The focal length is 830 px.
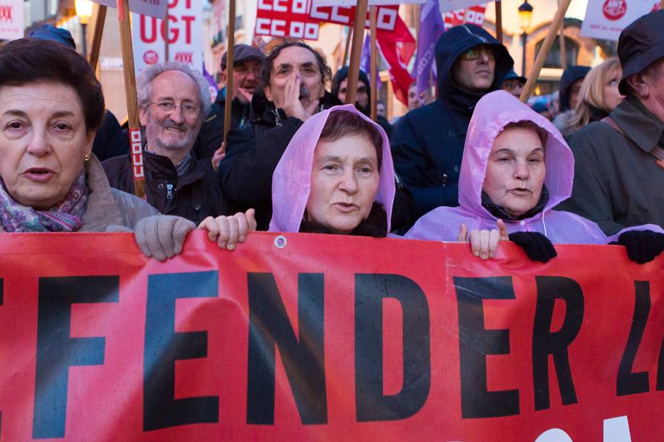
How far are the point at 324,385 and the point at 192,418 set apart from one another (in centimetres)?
36

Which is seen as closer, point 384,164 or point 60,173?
point 60,173

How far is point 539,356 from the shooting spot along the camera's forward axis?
97.1 inches

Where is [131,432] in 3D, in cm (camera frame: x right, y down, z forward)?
(-50, 53, 211)

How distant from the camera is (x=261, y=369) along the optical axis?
7.34 ft

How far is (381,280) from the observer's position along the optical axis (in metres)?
2.39

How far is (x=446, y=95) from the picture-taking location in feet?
13.7

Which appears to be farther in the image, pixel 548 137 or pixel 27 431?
pixel 548 137

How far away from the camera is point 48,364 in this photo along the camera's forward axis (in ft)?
6.95

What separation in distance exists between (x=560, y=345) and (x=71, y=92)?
5.23 feet

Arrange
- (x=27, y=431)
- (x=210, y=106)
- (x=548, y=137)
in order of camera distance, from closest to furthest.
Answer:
(x=27, y=431) < (x=548, y=137) < (x=210, y=106)

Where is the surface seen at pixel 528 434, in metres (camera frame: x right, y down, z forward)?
(0.56, 0.60, 2.39)

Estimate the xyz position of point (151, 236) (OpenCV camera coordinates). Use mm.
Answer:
(-475, 40, 2192)

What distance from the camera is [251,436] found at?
7.16 feet

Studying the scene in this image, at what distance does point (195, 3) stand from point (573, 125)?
5.15m

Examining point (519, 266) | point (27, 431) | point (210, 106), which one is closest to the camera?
point (27, 431)

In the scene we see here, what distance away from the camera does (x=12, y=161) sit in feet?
7.26

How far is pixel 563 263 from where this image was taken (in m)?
2.58

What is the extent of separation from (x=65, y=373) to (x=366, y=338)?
80cm

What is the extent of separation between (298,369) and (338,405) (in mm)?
143

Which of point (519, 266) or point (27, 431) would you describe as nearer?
point (27, 431)

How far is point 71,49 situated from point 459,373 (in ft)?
4.68

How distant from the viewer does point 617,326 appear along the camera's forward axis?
2.59 metres
